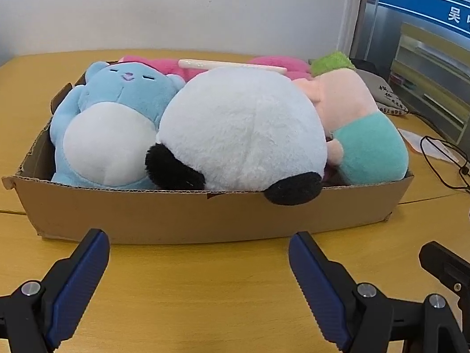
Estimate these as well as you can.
If someone blew on the green-topped peach-and-teal plush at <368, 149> from the side facing away from the middle of the photo, which way would it drift in the image, right or left?
=> left
If the blue bear and the green-topped peach-and-teal plush swapped places, which way would the green-topped peach-and-teal plush have to move across the image, right or left?
=> left
Two claims: the white-and-black panda is to the left of the blue bear, or the white-and-black panda is to the right of the blue bear, from the camera's view. Which direction appears in the false claim: right or left?
=> left
Turned upside down by a half turn, would the image show the cardboard box at <158, 217> in its right half?
=> yes
